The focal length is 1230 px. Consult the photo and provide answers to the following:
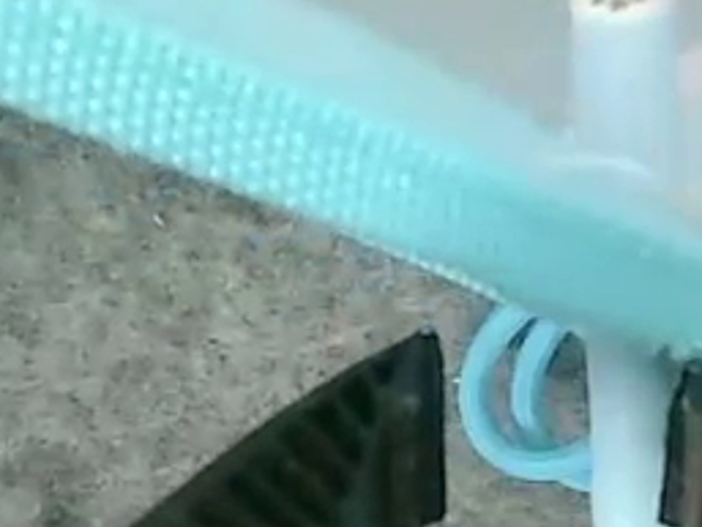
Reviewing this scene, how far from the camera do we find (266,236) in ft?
0.75

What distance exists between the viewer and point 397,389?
12.4 centimetres

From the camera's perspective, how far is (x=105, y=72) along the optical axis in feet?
0.39

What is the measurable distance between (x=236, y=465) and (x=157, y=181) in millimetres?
125

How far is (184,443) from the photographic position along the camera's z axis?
25.4cm

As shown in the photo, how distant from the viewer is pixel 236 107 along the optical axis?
0.12 meters

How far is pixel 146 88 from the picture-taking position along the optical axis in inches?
4.68

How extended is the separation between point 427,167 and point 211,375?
128 mm

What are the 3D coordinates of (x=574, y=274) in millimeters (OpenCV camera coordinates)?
(24, 1, 133)

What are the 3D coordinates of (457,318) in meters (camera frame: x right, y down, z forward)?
(0.020, 0.010, 0.231)

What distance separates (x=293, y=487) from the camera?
108 millimetres

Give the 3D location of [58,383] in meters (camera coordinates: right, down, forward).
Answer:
(-0.055, 0.023, 0.252)

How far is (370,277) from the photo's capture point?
0.754 feet

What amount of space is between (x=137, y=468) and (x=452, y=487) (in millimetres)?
63

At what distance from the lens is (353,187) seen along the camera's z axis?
12.5 cm

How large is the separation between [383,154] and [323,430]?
28 millimetres
